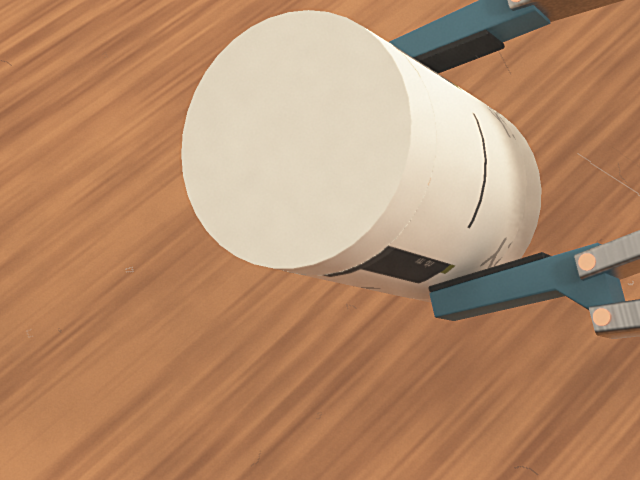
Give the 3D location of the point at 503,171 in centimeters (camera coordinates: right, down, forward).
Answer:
(5.1, -1.9, 34.6)

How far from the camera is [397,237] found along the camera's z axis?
30.6 centimetres

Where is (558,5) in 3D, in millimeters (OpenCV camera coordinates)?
(67, -66, 351)

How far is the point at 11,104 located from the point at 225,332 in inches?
6.75

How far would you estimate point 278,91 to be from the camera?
12.18 inches

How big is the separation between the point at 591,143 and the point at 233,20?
19.4 cm

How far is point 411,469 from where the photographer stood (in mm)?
497

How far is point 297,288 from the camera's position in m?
0.549

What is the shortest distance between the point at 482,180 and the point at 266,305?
0.226m

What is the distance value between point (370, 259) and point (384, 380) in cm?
22.0

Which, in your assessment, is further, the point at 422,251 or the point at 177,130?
the point at 177,130

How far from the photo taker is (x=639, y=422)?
20.15 inches

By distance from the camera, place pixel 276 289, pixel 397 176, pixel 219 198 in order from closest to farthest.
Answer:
1. pixel 397 176
2. pixel 219 198
3. pixel 276 289

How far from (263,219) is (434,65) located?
0.297 ft

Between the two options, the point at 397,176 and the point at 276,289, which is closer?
the point at 397,176

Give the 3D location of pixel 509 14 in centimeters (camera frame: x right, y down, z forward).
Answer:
(5.3, -6.3, 35.1)

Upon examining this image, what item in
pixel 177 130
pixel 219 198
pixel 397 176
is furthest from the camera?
pixel 177 130

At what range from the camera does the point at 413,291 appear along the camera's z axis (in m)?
0.356

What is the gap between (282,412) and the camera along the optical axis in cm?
51.2

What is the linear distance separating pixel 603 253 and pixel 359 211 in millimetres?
73

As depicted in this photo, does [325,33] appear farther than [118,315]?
No

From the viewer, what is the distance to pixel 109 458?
1.635 feet

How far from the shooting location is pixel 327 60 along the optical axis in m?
0.304
